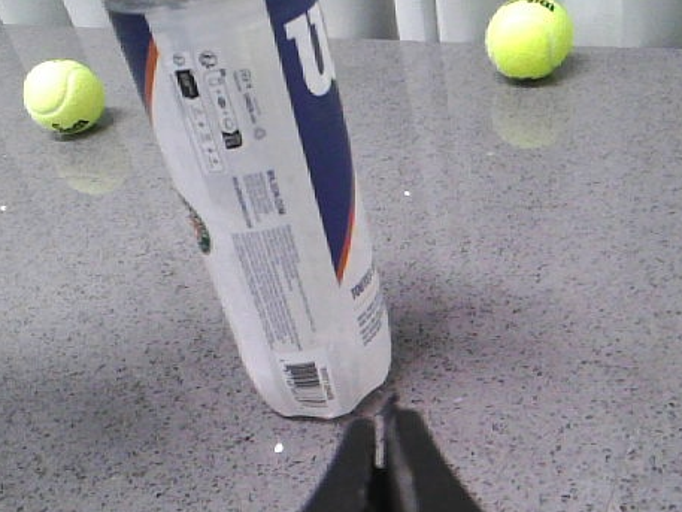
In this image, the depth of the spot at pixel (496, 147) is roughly 21.2 in.
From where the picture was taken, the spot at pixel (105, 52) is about 34.4 in away.
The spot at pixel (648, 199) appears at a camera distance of 17.8 in.
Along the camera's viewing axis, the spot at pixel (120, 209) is 22.4 in out.
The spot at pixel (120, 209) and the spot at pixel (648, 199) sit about 14.9 in from each other.
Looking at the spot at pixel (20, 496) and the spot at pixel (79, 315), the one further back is the spot at pixel (79, 315).
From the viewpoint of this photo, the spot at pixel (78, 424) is 15.3 in away.
